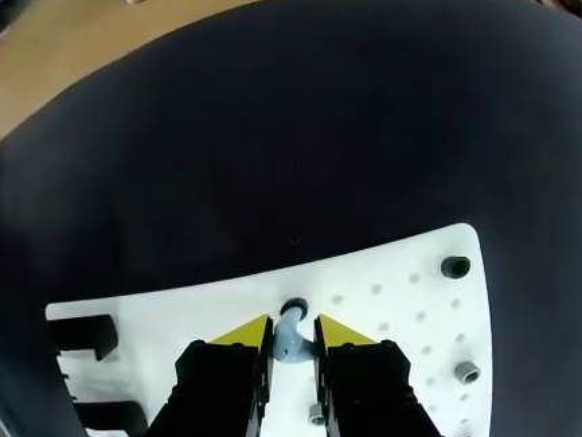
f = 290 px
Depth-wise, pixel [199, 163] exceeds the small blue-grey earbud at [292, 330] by 5 centimetres.
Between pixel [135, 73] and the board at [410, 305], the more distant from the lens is pixel [135, 73].
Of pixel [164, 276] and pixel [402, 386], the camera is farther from pixel [164, 276].
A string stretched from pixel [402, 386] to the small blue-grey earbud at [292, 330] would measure 5 centimetres.
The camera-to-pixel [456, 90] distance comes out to 14 centimetres.
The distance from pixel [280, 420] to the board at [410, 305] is 9 centimetres.
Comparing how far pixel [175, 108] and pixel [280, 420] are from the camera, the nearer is pixel [280, 420].
